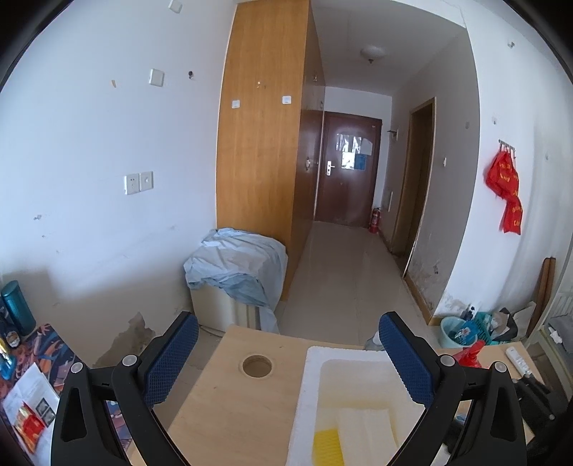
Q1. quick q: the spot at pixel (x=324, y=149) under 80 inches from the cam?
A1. Nope

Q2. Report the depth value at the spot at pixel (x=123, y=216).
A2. Approx. 29.8 inches

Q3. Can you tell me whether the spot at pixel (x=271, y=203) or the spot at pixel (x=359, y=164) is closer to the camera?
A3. The spot at pixel (x=271, y=203)

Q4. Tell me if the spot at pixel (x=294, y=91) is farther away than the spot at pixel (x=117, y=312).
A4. Yep

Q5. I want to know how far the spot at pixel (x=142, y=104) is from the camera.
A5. Approx. 26.3 inches

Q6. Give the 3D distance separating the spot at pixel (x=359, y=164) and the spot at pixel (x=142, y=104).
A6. Approx. 140.2 inches

